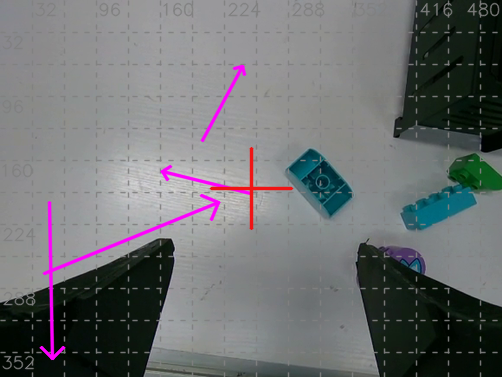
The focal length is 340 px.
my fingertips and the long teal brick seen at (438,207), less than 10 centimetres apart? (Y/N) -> N
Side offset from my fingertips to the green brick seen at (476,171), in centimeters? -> Right: 20.2 centimetres
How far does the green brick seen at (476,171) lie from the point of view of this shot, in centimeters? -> About 33.3 centimetres
